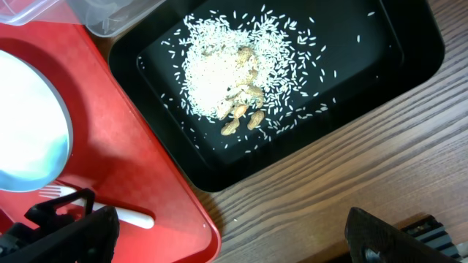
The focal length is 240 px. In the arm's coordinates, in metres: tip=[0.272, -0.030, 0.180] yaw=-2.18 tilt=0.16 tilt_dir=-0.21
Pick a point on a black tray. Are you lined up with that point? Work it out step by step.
Black tray: at (384, 65)
Going straight down, the gripper lands at: (242, 116)
Error right in the image ≈ 0.148 m
Error up in the image ≈ 0.058 m
Image right, in the arm's axes = (cos(yaw), sin(yaw)) = (cos(-2.18), sin(-2.18)) = (-0.572, -0.820)
Image up, in the arm's axes = (-sin(yaw), cos(yaw)) = (0.820, -0.572)
Move = error right × image right + error up × image up = 0.148 × (-0.572, -0.820) + 0.058 × (0.820, -0.572) = (-0.037, -0.155) m
New position = tip + move = (0.272, -0.030) + (-0.037, -0.155) = (0.235, -0.185) m
Length of the move = √((-0.037)² + (-0.155)²) = 0.159 m
Lined up (within 0.02 m)? 0.159 ≥ 0.02, so no
